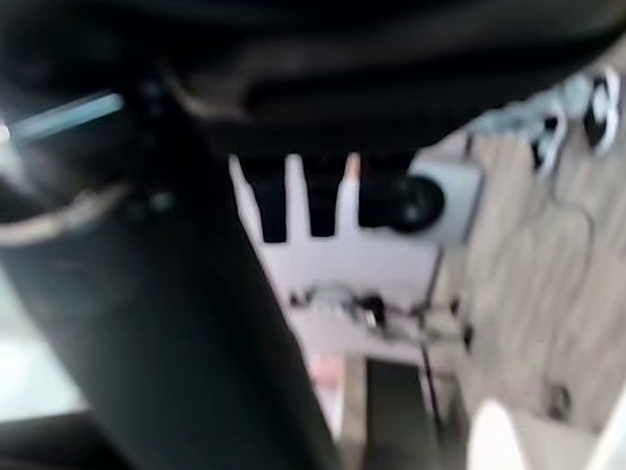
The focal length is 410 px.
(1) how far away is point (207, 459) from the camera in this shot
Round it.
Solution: Somewhere near 3 in.
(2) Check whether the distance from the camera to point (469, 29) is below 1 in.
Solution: no
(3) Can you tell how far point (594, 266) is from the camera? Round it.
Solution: Somewhere near 46 in.
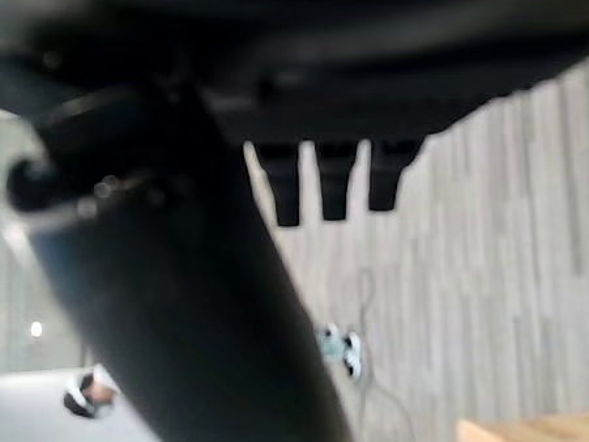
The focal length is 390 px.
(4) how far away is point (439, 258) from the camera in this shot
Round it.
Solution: Somewhere near 54 in.
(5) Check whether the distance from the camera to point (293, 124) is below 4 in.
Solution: yes
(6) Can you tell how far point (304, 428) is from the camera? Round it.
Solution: Somewhere near 3 in.
